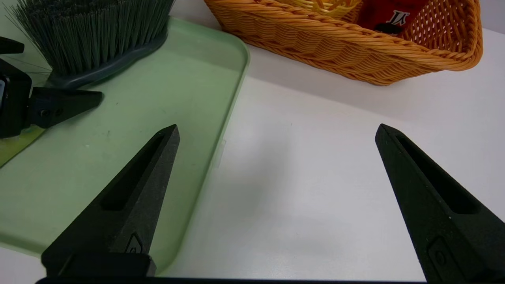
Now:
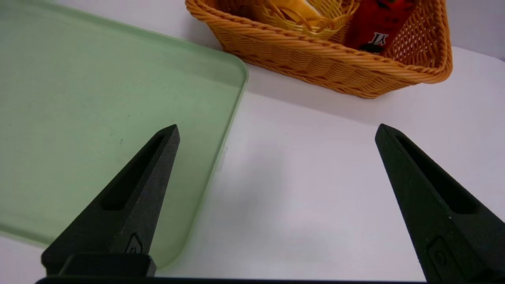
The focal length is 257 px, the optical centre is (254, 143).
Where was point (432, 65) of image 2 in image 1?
[459, 49]
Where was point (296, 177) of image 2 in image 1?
[301, 173]
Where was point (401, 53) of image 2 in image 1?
[421, 34]
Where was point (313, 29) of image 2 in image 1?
[325, 6]
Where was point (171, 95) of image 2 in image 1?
[163, 80]
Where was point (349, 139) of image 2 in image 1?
[359, 131]
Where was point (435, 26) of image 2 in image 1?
[464, 2]
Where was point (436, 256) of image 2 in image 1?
on the gripper
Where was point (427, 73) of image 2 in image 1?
[453, 59]
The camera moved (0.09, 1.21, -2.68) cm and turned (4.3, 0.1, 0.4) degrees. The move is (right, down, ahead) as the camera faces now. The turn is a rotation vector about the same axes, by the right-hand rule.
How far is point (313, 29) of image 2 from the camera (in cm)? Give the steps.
Match in image 1: (325, 6)
Lens distortion: small
Without the rotation = (325, 6) rotated by (-4.3, -0.1, -0.4) degrees = (321, 29)
Shift in x = 321 − 313 = 8 px, too small to triangulate
Depth by eye ≈ 26.5 cm
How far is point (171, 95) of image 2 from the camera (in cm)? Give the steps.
Match in image 1: (163, 80)
Lens distortion: small
Without the rotation = (163, 80) rotated by (-4.3, -0.1, -0.4) degrees = (164, 101)
Shift in x = 164 − 171 = -7 px, too small to triangulate
Depth by eye ≈ 31.0 cm
